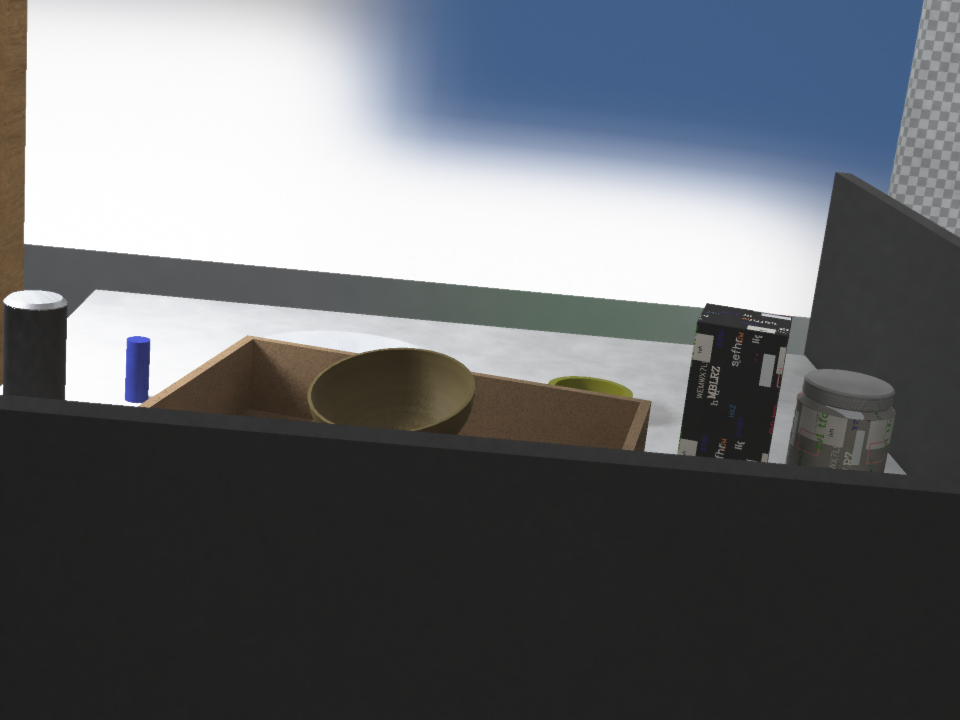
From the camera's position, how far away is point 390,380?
4.318ft

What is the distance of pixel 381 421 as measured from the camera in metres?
1.30

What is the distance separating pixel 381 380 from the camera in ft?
4.32

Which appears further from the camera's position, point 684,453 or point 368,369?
point 368,369

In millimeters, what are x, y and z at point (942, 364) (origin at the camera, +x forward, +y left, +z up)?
(1377, -444, -4)

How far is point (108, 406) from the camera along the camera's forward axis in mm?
657

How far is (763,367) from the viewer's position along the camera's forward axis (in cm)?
116.7

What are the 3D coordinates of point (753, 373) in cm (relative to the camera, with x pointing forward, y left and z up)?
(117.0, -22.3, -1.1)

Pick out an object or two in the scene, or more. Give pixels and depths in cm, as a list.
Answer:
- cylinder (137, 369): 139.9 cm

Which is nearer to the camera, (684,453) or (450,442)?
(450,442)

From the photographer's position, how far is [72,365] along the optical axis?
1501mm

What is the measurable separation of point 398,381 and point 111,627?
0.66 meters

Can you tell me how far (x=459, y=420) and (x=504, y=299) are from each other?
4.42 meters

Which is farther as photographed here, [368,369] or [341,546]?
[368,369]

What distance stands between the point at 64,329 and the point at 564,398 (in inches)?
17.94

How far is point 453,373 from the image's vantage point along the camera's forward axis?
1292 millimetres

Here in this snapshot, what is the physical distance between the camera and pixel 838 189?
1772 millimetres

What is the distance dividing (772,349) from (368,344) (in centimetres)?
59.2
